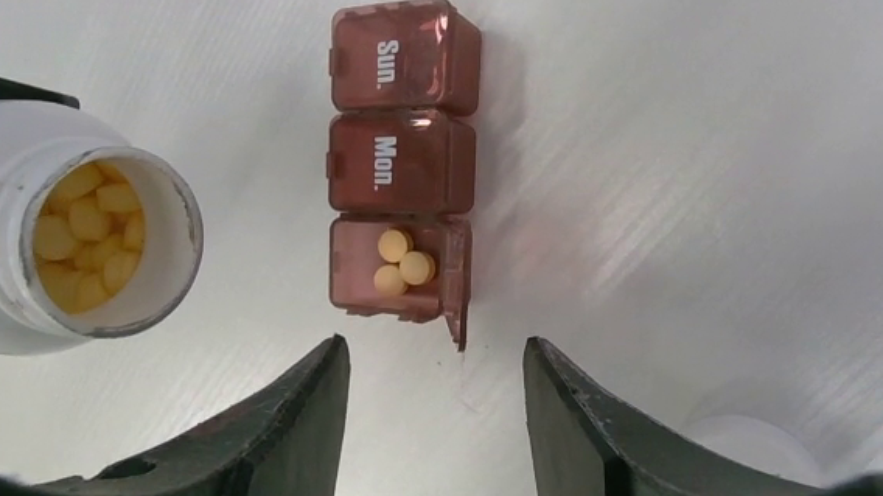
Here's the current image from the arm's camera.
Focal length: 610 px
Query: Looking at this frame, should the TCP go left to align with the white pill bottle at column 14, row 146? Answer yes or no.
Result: Yes
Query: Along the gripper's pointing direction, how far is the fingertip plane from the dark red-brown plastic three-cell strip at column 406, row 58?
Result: Roughly 6.8 cm ahead of the tips.
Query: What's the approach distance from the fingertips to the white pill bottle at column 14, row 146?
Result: It's 0.5 cm.
